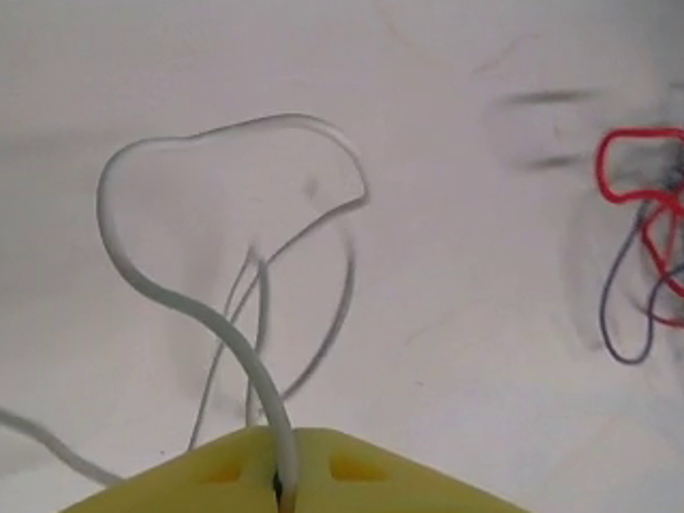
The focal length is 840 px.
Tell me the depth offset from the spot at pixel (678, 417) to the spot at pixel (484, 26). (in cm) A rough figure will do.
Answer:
Just about -6 centimetres.
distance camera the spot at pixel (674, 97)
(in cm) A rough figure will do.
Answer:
Approximately 35 centimetres.
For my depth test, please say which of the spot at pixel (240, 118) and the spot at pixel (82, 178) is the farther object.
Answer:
The spot at pixel (240, 118) is further.
